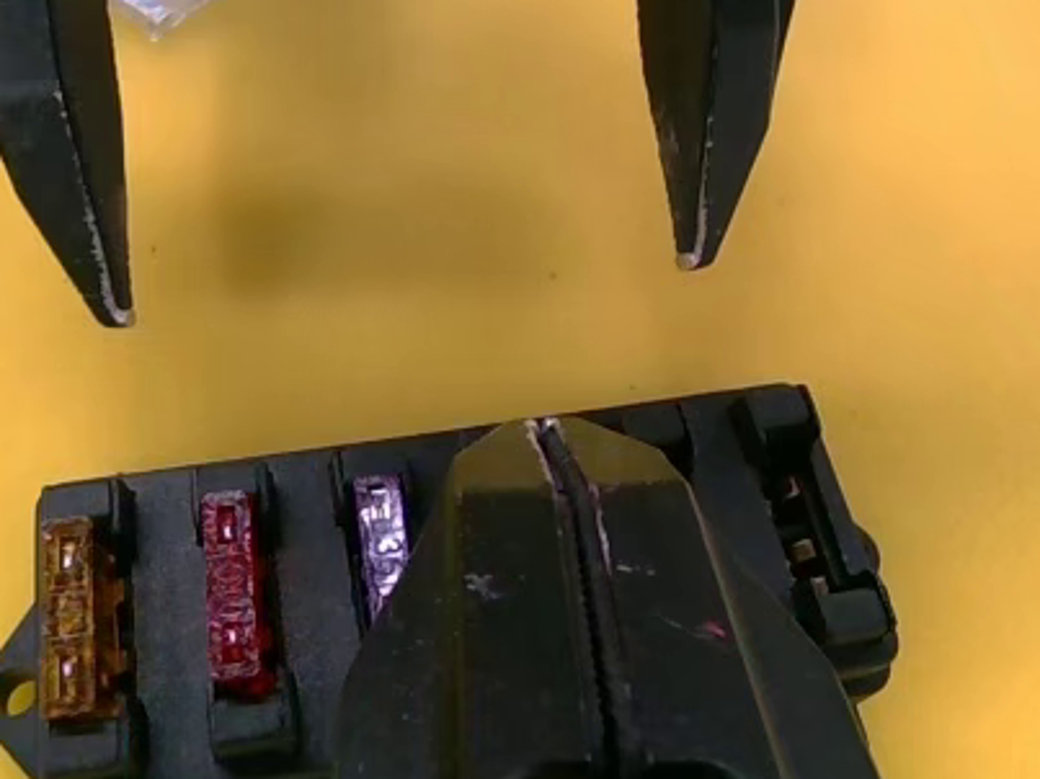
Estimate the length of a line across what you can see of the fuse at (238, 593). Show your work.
Actual span ≈ 2.1 cm
Edges: (232, 491), (245, 699)
Apparent span = √((245 − 232)² + (699 − 491)²) = 208 px
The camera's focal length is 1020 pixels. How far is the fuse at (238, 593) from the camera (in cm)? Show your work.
Distance = focal length × actual span ÷ apparent span = 1020 × 2.1 ÷ 208 = 10.3 cm
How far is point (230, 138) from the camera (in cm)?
15.2
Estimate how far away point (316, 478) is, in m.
0.12
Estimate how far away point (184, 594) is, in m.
0.11
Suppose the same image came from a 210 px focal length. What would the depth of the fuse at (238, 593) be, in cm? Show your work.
Distance = focal length × actual span ÷ apparent span = 210 × 2.1 ÷ 208 = 2.1 cm
